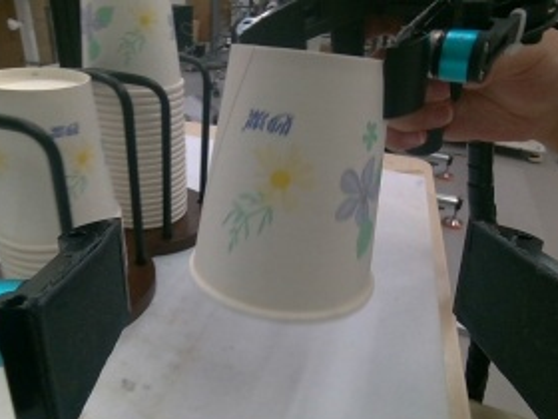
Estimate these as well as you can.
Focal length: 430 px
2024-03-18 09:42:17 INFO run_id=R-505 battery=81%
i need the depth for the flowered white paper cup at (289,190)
The depth is 5.2 in.
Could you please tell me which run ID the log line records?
The run ID recorded in the log line is R-505.
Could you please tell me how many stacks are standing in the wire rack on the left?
There are two stacks in the rack.
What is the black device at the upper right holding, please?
A white paper cup with printed flowers
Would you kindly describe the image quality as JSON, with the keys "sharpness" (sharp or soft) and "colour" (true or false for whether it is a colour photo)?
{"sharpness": "soft", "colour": true}
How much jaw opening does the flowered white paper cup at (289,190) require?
roughly 2.3 in
